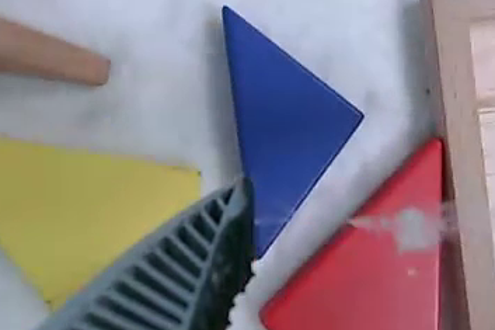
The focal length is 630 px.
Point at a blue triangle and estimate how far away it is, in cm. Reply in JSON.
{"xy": [285, 118], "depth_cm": 16.3}
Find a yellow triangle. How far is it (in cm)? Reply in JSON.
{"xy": [66, 198], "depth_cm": 15.4}
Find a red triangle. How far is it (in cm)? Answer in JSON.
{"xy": [368, 312], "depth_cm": 16.3}
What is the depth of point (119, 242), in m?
0.155
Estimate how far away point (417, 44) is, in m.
0.178
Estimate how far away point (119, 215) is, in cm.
15.6
